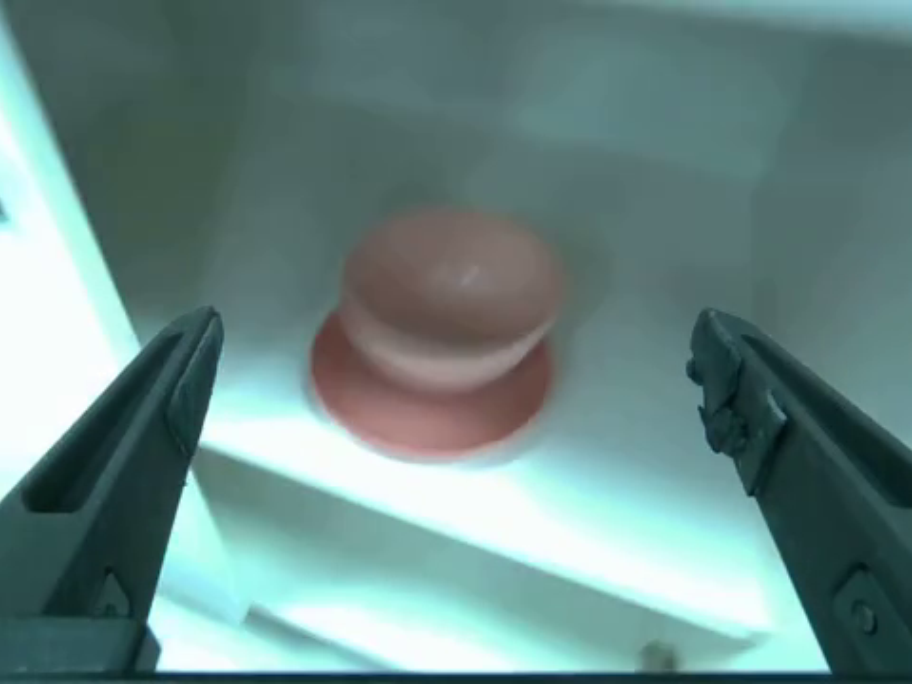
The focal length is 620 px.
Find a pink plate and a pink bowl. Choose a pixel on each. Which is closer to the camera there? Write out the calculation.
Pink plate: pixel (428, 426), depth ≈ 38.2 cm
Pink bowl: pixel (449, 306), depth ≈ 44.7 cm
Compare the depths: 38.2 < 44.7
Answer: pink plate
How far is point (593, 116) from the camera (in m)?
0.64
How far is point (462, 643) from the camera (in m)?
0.57
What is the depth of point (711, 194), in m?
0.57
